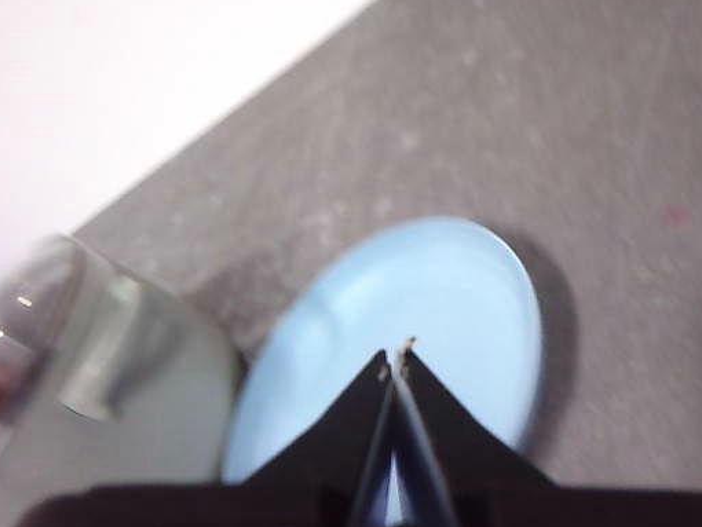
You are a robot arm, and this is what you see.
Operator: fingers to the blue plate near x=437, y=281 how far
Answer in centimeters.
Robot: Around 22.8 centimeters to the blue plate near x=437, y=281.
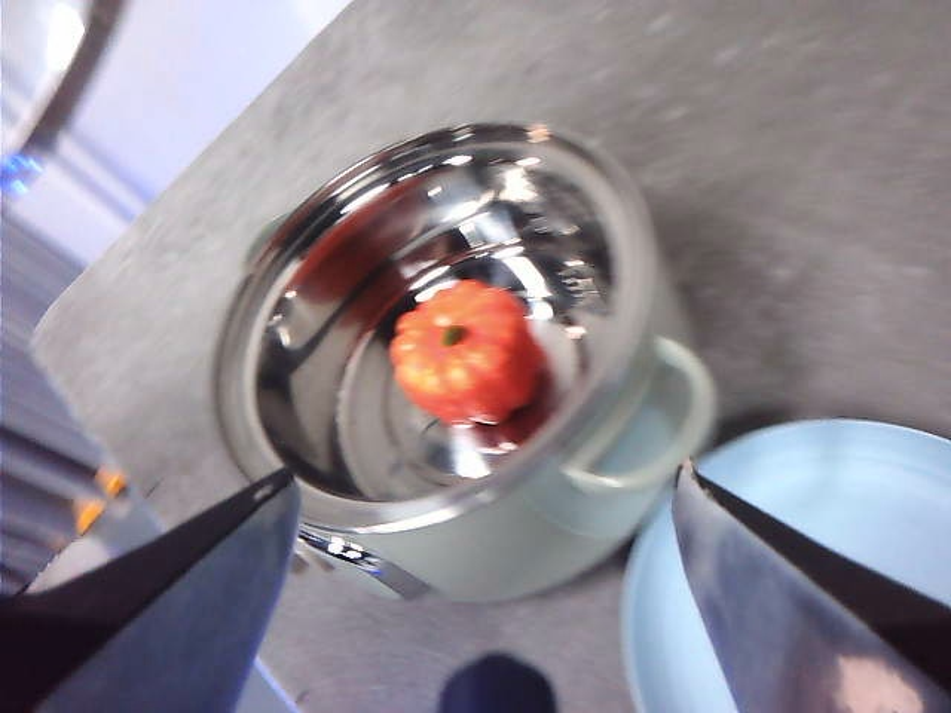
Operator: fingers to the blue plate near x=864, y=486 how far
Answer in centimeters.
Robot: Around 27.1 centimeters to the blue plate near x=864, y=486.
